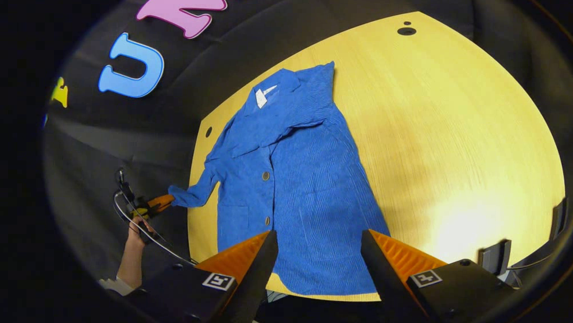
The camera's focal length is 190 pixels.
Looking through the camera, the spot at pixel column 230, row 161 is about 0.560 metres away.
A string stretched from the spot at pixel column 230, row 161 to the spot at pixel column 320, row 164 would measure 0.326 metres.
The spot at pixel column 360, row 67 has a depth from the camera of 0.362 metres.
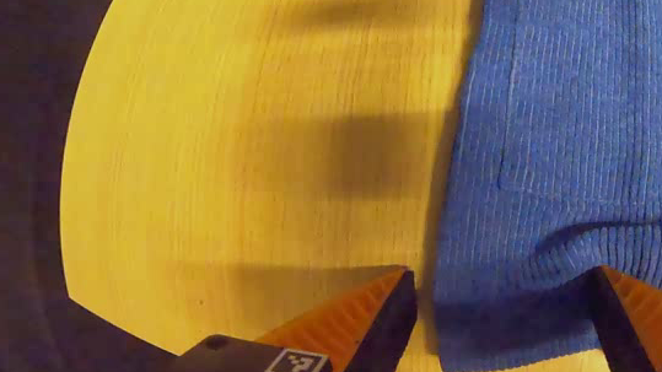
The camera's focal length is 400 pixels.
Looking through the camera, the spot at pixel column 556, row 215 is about 0.135 metres away.
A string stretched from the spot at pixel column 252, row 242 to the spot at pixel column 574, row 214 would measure 0.155 metres.
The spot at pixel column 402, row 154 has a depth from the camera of 0.171 metres.
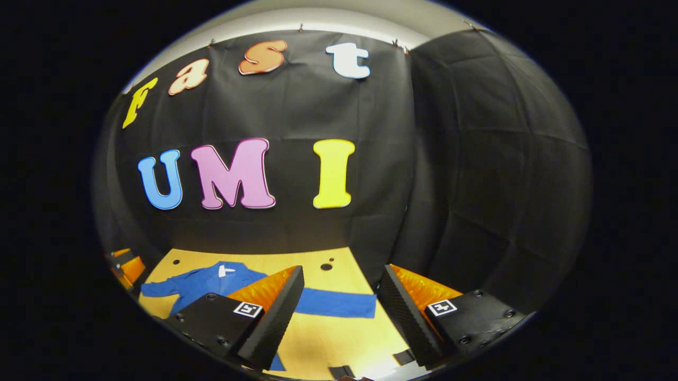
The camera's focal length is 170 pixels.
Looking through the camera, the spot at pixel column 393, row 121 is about 0.644 metres away.
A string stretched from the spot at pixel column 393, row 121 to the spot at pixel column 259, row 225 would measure 0.780 metres.
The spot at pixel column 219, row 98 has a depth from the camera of 0.424 metres.
